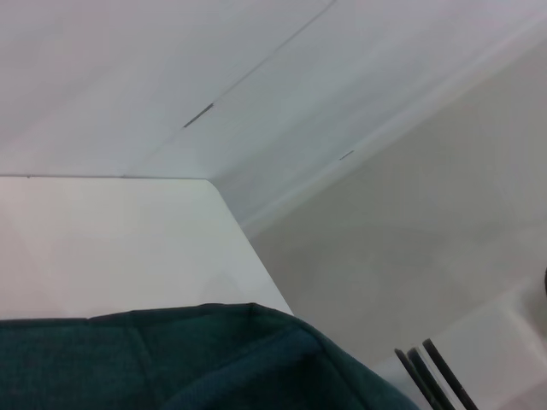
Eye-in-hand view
Report the depth value at the pale wall seen at (427, 222). [cm]

about 153.0 centimeters

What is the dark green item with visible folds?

It appears to be a piece of fabric or a garment.

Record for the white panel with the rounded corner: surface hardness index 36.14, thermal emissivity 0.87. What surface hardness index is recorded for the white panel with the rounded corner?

The index is 36.14.

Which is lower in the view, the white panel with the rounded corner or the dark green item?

The dark green item is below the white panel with the rounded corner.

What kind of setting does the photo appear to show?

The photo shows an indoor setting with plain, pale surfaces.

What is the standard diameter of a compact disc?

A standard compact disc is 12 centimetres in diameter.

